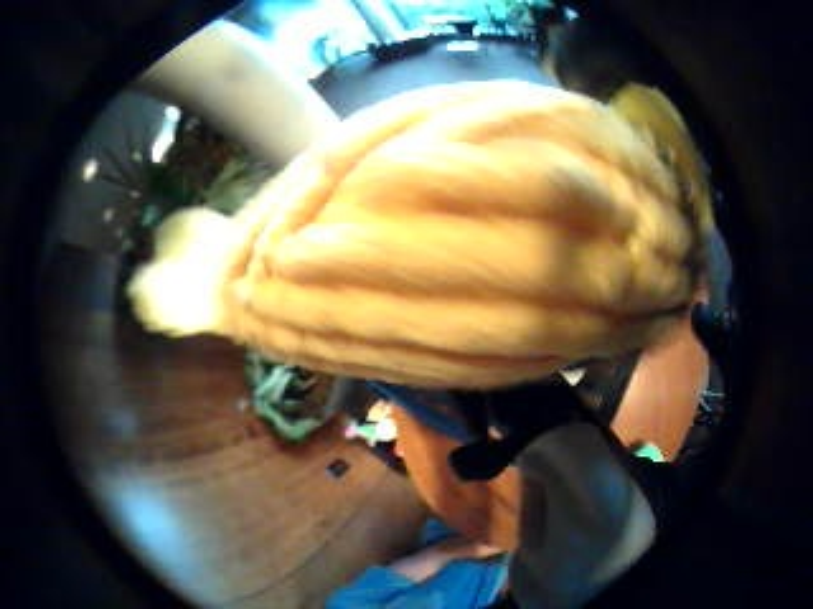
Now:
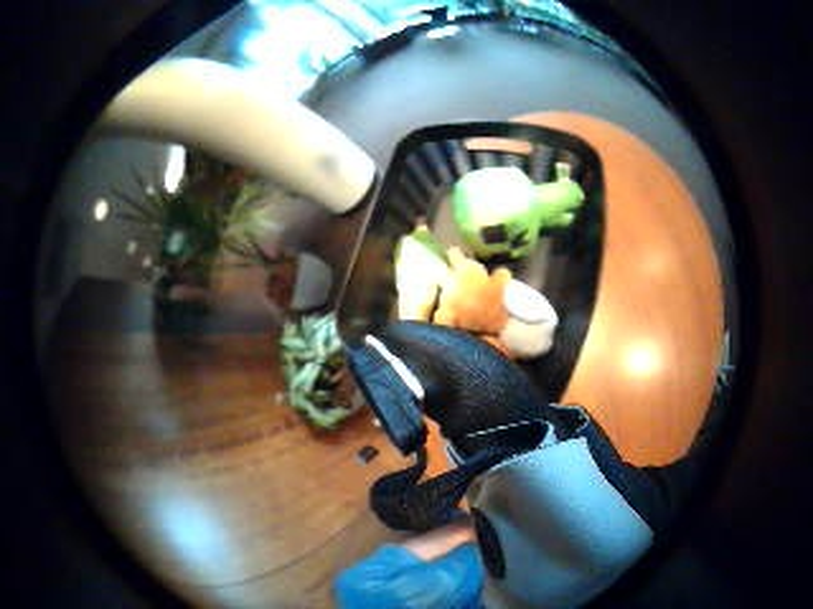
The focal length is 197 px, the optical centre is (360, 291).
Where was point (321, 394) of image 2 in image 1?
[290, 404]
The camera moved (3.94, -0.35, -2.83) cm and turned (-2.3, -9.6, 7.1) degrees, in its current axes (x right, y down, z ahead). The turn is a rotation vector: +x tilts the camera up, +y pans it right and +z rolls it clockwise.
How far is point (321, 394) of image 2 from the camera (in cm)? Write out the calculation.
Match in image 1: (290, 404)
Lens distortion: too large to triangulate
Estimated depth ≈ 42.0 cm
